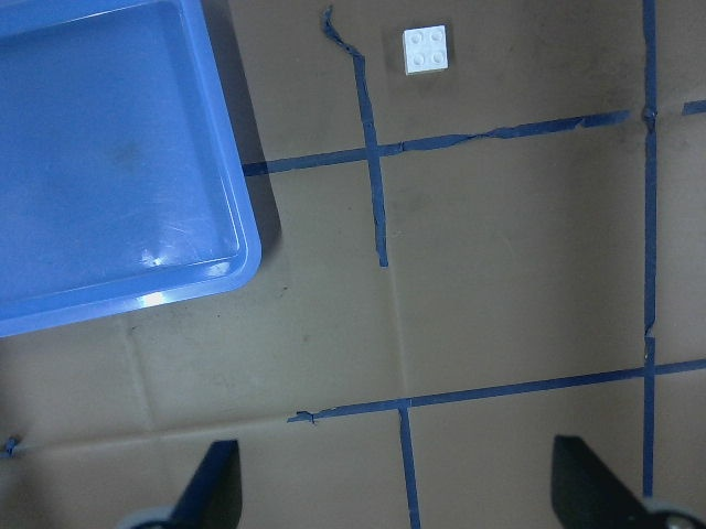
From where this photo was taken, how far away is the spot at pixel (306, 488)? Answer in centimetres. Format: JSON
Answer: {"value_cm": 51.8}
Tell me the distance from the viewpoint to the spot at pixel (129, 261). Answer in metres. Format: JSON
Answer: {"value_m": 0.459}
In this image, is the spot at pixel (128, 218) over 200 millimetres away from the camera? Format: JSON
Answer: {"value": true}
